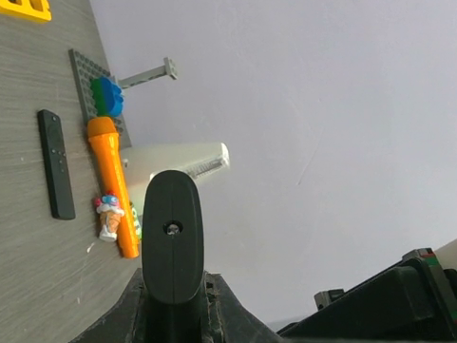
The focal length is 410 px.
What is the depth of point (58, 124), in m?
0.57
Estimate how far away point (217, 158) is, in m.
0.72
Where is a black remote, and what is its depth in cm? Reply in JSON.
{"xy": [62, 200], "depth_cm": 54.5}
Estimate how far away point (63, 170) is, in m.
0.56
